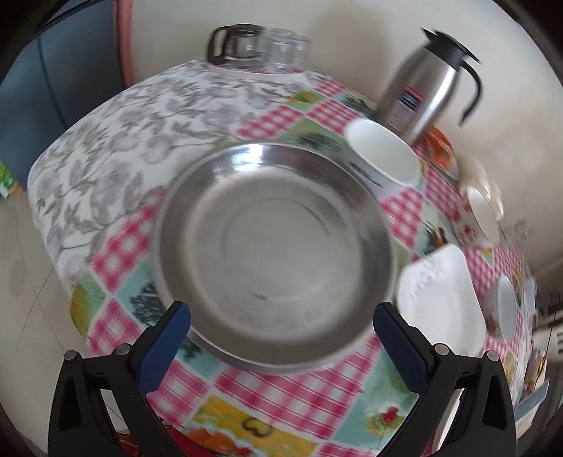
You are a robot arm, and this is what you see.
> I'd like the distance from the camera to point column 369, row 135. A rough figure will do. Don't use digits.
Two hundred sixty-five millimetres
> I'd like the distance from the camera to point column 177, row 134. A rough figure will do. Don't use digits.
Two hundred fifty-four millimetres
> I'd like the distance from the camera to point column 279, row 89. A rough figure will do. Don't use digits.
Three hundred fifty-five millimetres
> I'd like the distance from the camera to point column 158, row 111. A rough figure will do. Don't use digits.
Two hundred seventy-two millimetres
> I'd like the distance from the camera to point column 275, row 213. A rough figure will do. Don't use digits.
Two hundred twenty-eight millimetres
> I'd like the distance from the camera to point column 145, row 101. A rough figure will do. Don't use digits.
Two hundred eighty-two millimetres
